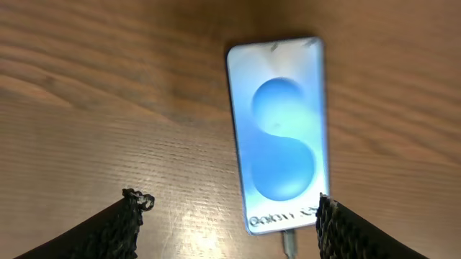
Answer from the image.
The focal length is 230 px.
Moving straight along its axis, the tool tip reaches the level of the phone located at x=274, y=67 after 11.0 cm.
Depth aside, aligning with the phone needs a move of 3.3 cm to the right and 3.6 cm up.
